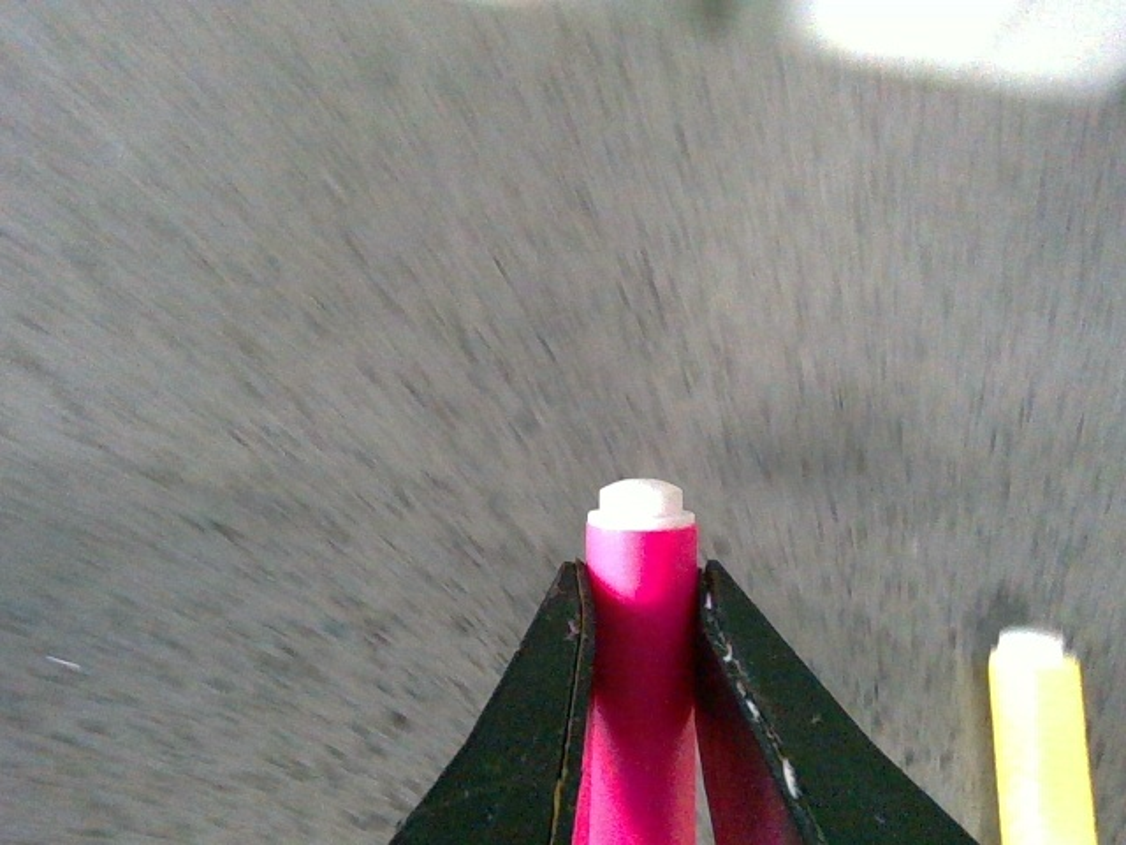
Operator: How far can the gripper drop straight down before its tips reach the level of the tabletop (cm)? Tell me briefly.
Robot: The tips are 8cm up.
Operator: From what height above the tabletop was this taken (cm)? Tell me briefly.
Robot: It's 18cm up.
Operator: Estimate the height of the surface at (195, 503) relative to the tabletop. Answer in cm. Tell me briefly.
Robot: Its height is 0cm.
